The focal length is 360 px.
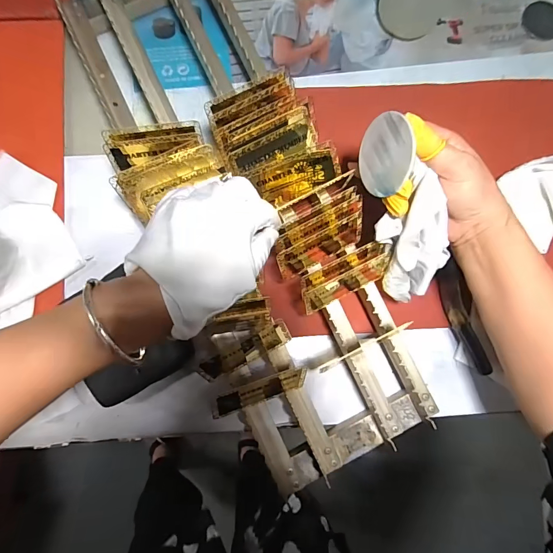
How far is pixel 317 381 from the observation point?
386mm

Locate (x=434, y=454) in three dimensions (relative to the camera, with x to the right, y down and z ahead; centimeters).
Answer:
(53.2, 59.9, 122.6)

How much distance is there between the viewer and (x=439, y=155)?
10.52 inches

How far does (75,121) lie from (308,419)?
16.33 inches

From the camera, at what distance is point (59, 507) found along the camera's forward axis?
1165 mm

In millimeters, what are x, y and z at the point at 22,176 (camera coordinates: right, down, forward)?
(-266, -105, 381)

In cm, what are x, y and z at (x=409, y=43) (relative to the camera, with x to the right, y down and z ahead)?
(16.1, -28.2, 44.1)

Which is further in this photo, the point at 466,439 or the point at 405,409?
the point at 466,439

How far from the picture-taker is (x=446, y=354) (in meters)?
0.40

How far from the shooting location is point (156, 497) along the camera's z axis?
0.86m

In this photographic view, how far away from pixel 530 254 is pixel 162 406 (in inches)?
14.10

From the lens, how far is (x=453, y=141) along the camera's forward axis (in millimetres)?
286

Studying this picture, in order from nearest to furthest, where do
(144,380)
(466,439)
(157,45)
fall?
(144,380) → (157,45) → (466,439)

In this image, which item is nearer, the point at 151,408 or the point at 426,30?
the point at 151,408

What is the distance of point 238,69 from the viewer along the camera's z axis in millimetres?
430

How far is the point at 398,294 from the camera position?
35.1 centimetres

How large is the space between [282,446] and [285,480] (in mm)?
31

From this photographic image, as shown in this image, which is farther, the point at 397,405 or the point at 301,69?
the point at 301,69

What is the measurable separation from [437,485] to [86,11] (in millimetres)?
1475

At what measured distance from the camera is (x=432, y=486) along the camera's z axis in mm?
1219

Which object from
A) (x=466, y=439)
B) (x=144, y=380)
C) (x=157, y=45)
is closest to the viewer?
(x=144, y=380)

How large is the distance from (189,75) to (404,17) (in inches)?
10.36

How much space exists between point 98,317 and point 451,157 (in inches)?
10.25
